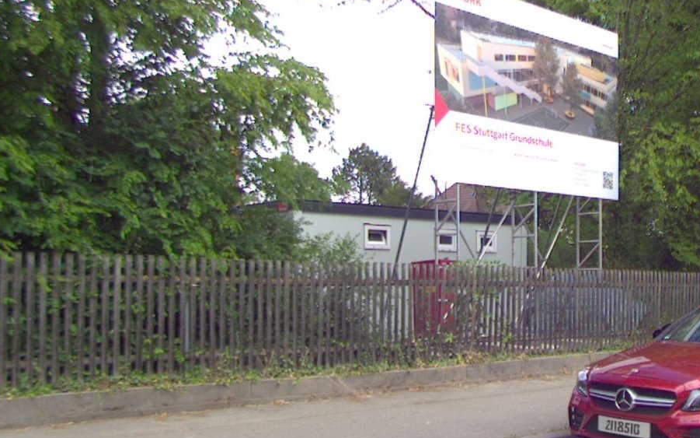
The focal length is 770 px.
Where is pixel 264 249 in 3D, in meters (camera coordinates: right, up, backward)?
(-0.94, -0.34, -8.95)

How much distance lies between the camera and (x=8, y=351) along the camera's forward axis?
7.45 m

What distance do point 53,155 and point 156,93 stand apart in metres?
1.41

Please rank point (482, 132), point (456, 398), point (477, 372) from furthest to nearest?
point (482, 132) > point (477, 372) > point (456, 398)

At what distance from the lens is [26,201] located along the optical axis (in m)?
7.68

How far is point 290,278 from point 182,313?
1257 millimetres

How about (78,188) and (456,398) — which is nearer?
(78,188)

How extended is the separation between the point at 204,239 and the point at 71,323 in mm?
2171

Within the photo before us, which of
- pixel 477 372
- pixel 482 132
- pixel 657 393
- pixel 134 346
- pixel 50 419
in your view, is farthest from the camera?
pixel 482 132

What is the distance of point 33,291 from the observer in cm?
752

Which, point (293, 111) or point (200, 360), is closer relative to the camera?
point (200, 360)

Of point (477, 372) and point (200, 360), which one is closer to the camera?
point (200, 360)

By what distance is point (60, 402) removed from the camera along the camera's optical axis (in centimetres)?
734

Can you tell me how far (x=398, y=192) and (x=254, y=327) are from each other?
5334cm

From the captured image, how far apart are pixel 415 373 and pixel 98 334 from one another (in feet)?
12.2

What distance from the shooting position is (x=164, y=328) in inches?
355

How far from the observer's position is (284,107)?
8.62 meters

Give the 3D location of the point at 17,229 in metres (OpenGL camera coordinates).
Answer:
(-3.11, -0.12, -7.83)

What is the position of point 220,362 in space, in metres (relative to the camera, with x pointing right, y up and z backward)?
(-1.33, -1.45, -8.25)

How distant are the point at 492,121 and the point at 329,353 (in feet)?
16.5

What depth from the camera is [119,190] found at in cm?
802

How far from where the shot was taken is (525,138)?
12541 millimetres

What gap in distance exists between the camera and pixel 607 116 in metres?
13.8
